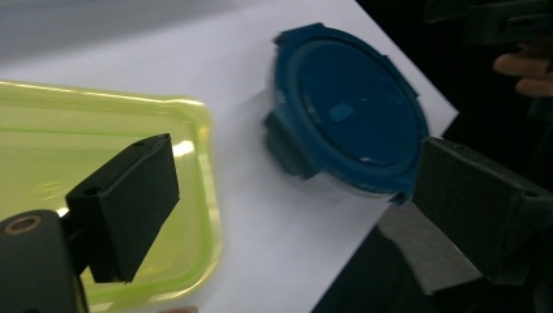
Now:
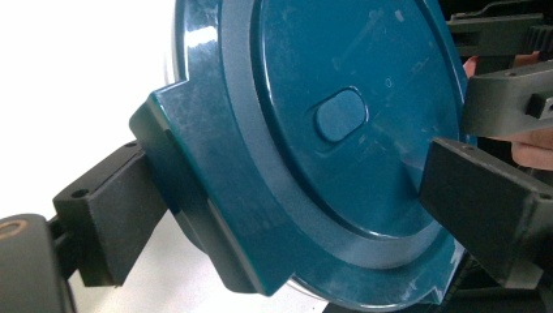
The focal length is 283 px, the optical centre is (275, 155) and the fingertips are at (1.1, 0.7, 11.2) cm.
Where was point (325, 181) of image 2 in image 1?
[336, 136]
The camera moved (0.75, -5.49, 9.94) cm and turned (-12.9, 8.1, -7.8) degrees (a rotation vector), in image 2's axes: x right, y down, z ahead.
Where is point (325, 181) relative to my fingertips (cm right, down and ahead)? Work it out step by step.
In image 1: (336, 136)
Lens distortion: small
With the camera's turn undone = (336, 136) rotated by (12.9, -8.1, 7.8) degrees = (303, 77)
Disparity in y = 77 - 181 = -104 px
Pixels from centre = 77 - 155 = -78 px
Depth = (focal length * move down - pixels from centre * move ahead) / disparity = (283 * (-5.49) - (-78) * 9.94) / (-104) = (-1553.67 - (-775.32)) / (-104) = -778.35 / (-104) = 7.5 cm
Right of the camera = (x - centre x) * depth / focal length = (325 - 275) * 7.5 / 283 = 1.3 cm
Down from the camera = (y - centre y) * depth / focal length = (181 - 155) * 7.5 / 283 = 0.7 cm
From the fingertips = (right, down, depth) - fingertips = (1.3, 0.7, 7.5) - (1.1, 0.7, 11.2) = (0.2, 0.0, -3.7) cm
Would the fingertips close on that exact spot? maybe
